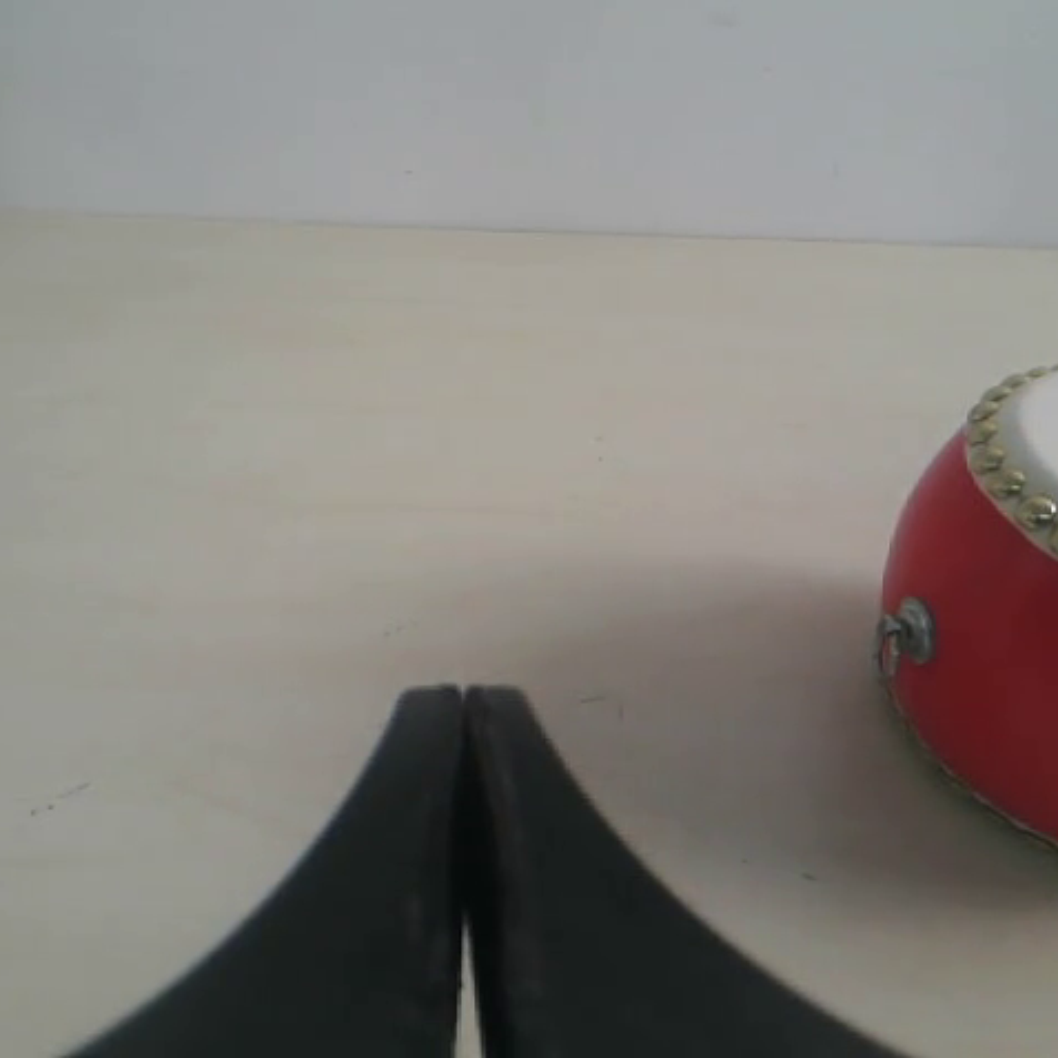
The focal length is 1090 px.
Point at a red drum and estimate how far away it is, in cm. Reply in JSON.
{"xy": [1021, 637], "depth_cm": 28.2}
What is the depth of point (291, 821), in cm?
31.5
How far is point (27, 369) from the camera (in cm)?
51.3
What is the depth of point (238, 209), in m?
0.66
